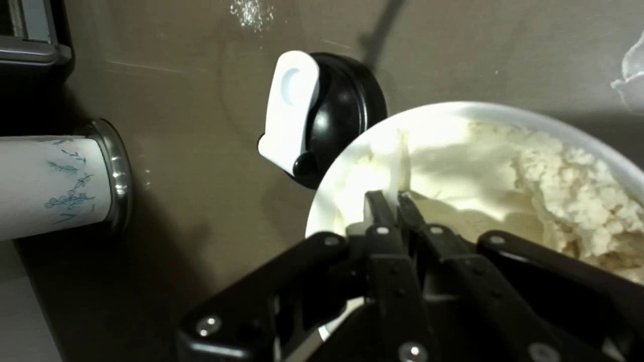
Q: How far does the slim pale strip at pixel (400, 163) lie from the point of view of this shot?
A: About 18.5 cm from the camera.
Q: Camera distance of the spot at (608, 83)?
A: About 16.6 cm from the camera.
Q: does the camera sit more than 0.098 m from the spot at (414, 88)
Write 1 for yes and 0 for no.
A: 1
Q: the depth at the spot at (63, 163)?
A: Estimated at 45.7 cm.
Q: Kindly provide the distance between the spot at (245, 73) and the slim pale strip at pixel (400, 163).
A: roughly 19.4 cm
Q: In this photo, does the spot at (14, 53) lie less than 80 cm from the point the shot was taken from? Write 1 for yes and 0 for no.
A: 1
